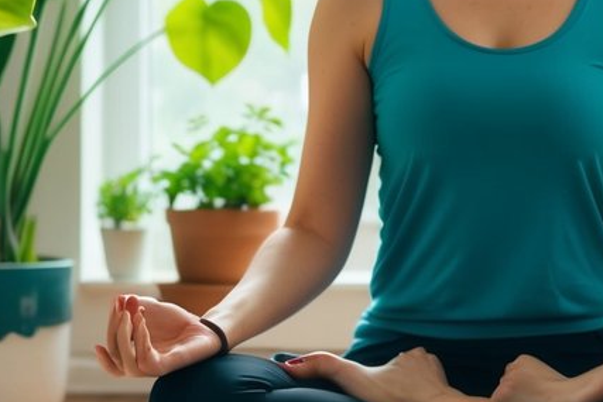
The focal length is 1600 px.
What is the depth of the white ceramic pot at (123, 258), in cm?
328.7
